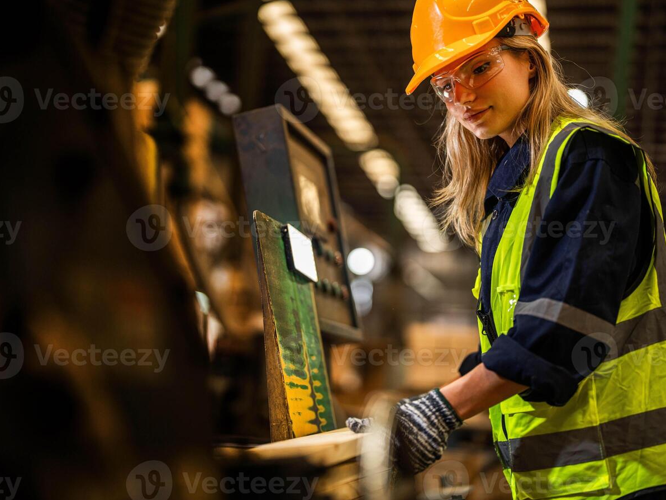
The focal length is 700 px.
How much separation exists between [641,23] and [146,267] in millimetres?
8576

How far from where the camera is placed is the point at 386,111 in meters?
11.6

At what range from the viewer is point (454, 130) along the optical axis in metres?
2.18

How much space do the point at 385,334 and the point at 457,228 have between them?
11.1 meters

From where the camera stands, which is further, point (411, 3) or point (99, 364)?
point (411, 3)

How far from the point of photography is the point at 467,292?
83.4ft

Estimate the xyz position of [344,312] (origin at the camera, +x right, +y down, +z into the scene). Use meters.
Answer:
(0.05, 0.27, 2.97)

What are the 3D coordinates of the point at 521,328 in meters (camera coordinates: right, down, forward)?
(0.39, 0.16, 1.47)

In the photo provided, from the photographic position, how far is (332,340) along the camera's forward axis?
2.80 m

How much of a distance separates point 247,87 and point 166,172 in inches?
128

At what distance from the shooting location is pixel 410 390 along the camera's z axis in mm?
8460

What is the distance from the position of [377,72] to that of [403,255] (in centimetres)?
797

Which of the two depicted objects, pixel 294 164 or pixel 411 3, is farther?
pixel 411 3

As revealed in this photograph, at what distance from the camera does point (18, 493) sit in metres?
0.89

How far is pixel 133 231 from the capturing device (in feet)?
3.45

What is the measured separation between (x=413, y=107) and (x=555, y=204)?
9682 millimetres

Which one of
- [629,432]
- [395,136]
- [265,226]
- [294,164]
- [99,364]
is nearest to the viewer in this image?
[99,364]

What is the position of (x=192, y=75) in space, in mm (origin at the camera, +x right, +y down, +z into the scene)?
(-2077, -2581, 10400)

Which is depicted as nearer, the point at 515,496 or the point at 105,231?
the point at 105,231

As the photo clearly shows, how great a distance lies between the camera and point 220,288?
8.29 m

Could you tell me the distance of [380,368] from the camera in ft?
32.8

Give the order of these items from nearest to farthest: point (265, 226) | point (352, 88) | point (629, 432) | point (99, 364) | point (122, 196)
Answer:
point (99, 364) < point (122, 196) < point (629, 432) < point (265, 226) < point (352, 88)

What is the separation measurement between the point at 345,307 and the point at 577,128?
158 cm
